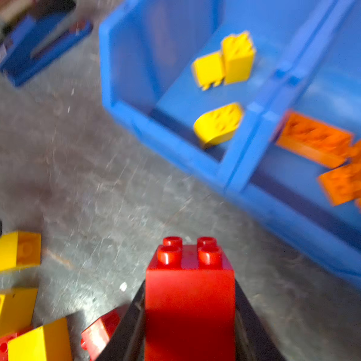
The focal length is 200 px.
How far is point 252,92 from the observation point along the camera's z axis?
0.844ft

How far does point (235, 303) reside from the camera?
3.18 inches

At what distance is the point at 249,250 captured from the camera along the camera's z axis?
206 millimetres

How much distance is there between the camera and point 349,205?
205mm

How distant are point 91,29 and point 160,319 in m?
0.406

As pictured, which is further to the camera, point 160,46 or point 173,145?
point 160,46

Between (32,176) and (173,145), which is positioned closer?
(173,145)

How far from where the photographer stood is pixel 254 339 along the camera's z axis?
0.063m

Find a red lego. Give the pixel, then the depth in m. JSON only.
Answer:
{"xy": [188, 300], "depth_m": 0.077}

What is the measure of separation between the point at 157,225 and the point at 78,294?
10.3cm

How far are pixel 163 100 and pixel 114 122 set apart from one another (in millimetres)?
72

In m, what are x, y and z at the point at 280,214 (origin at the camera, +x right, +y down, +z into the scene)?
(0.080, 0.025, 0.160)

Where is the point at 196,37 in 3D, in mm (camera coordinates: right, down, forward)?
(22, -178, 265)

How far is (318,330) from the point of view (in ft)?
0.589

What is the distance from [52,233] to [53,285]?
51 mm

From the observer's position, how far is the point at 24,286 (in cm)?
22.3

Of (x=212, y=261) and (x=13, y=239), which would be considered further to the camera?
(x=13, y=239)

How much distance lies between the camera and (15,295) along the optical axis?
7.68 inches
